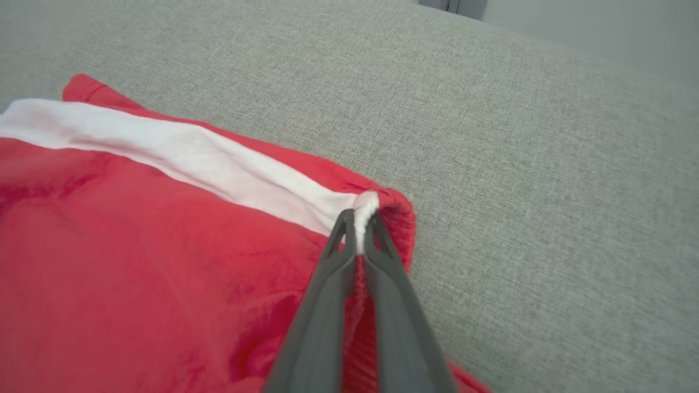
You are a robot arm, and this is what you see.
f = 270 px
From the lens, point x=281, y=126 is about 15.8 cm away.
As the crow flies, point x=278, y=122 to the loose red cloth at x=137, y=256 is 9.7 cm.
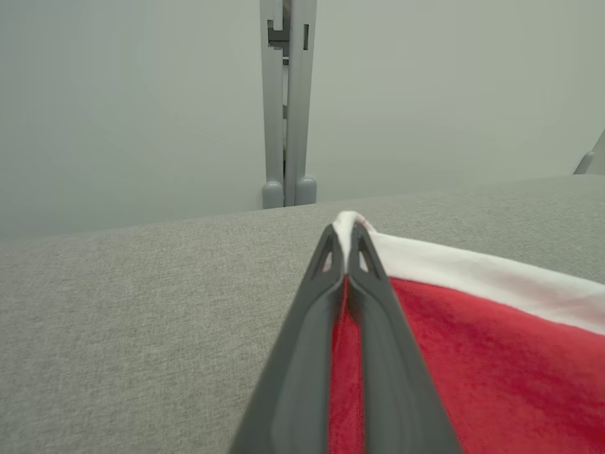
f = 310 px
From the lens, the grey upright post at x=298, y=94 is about 50.3 cm away.
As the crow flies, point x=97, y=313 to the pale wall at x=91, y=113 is 35.5 cm.
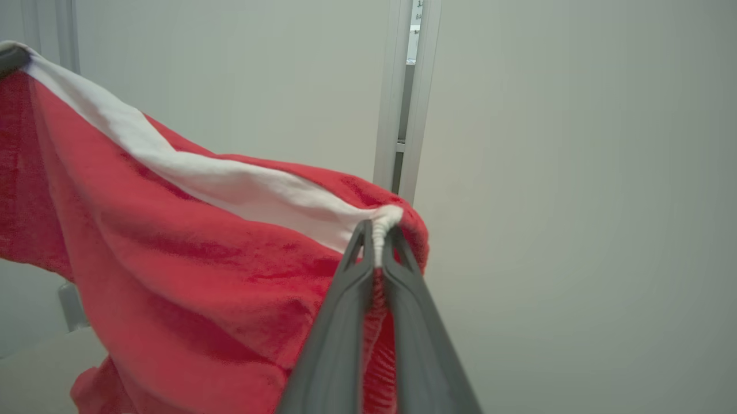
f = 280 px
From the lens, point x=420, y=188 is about 52.2 cm away.
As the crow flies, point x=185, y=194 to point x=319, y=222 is 6.8 cm.
